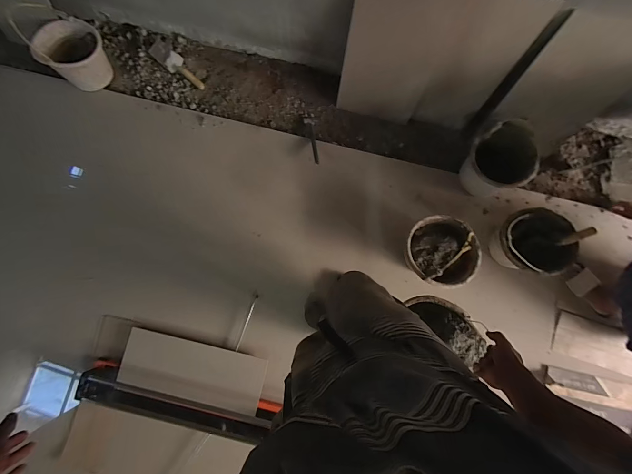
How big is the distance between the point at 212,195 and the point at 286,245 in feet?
1.303

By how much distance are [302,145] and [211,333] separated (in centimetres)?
89.4

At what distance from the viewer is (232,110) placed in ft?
4.524

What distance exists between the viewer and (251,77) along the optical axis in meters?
1.394

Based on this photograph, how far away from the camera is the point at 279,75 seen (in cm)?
139.0

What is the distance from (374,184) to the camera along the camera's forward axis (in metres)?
1.310

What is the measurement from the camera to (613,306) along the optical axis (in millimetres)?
1213

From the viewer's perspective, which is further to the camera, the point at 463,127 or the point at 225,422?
the point at 463,127

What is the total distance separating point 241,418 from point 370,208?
40.04 inches

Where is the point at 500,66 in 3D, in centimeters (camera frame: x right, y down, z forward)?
(66.4, -61.7, 109.6)

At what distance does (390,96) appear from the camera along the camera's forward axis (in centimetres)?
133.2

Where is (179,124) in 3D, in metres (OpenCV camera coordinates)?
(-0.610, -0.501, 1.324)

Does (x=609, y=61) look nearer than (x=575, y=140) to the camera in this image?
Yes

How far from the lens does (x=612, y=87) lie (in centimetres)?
121.7

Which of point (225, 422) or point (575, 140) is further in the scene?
point (575, 140)

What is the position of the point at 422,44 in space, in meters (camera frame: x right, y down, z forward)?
(0.401, -0.728, 1.141)

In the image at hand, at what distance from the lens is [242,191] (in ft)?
4.369

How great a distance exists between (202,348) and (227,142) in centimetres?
90.5

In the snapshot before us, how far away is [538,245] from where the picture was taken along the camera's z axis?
1141 mm

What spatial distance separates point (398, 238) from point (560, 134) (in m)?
0.899

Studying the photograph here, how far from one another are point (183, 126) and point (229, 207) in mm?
417
